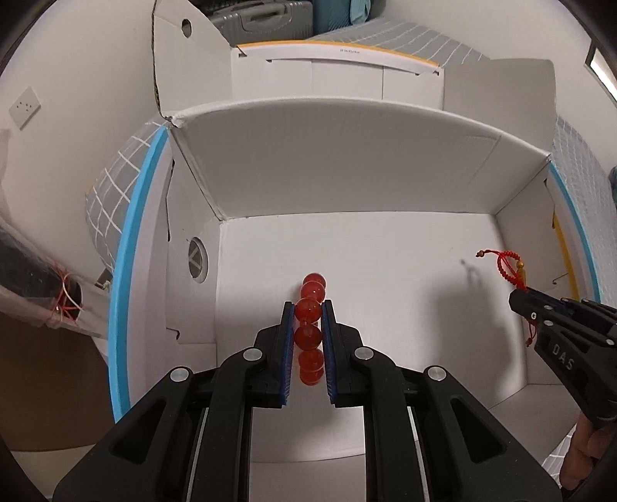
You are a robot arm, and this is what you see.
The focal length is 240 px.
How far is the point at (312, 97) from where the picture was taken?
112 mm.
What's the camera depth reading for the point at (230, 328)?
181 mm.
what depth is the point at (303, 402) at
159 mm.
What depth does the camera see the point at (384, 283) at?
197 mm.
